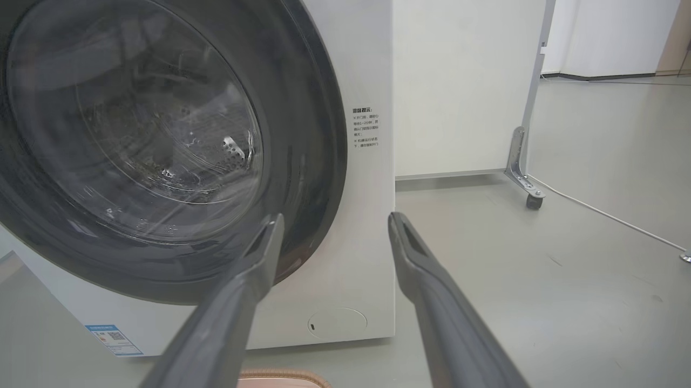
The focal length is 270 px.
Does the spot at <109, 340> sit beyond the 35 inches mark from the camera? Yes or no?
no
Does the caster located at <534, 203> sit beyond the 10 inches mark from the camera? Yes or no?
yes
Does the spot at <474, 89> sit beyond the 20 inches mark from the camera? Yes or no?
yes
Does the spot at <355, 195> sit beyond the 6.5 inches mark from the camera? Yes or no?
yes
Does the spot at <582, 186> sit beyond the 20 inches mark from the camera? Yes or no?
yes
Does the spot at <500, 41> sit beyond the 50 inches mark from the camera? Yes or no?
no
